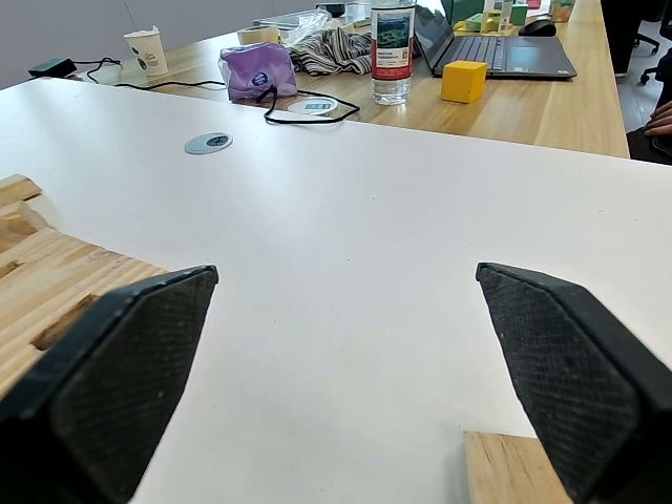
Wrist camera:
[request] Would you say the point at 335,487 or the point at 211,273 is farther from the camera?
[reply] the point at 335,487
[request] Say how far the point at 90,120 is from the point at 215,236. Measure in centimeters. A rough figure will do. Spell it out.
[reply] forty-four centimetres
[request] Compute the depth of the point at 90,120 in camera coordinates. Measure in centimeters. A rough figure will do. Spell it out.
[reply] fifty-two centimetres
[request] From where this photo was taken, how far away is the point at 295,486 (centimeters)? A rough figure will do. Spell it out.
[reply] fourteen centimetres
[request] which one closer to camera, the point at 27,264 or the point at 328,423?
[reply] the point at 328,423
